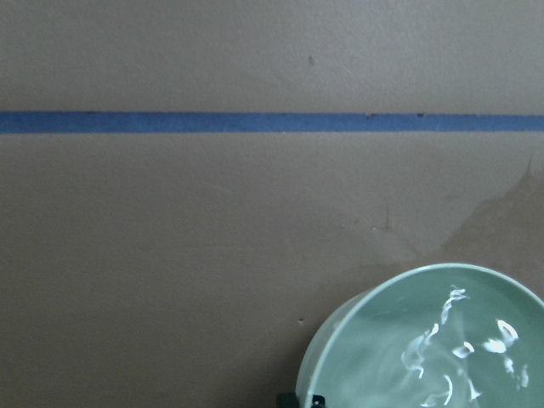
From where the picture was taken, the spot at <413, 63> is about 212 millimeters away.
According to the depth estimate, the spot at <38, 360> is 158 millimeters from the camera.
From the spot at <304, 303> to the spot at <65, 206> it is 114 millimeters.
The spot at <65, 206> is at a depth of 166 millimeters.
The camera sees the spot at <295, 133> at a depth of 193 millimeters.
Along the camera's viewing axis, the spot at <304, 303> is 186 millimeters out.
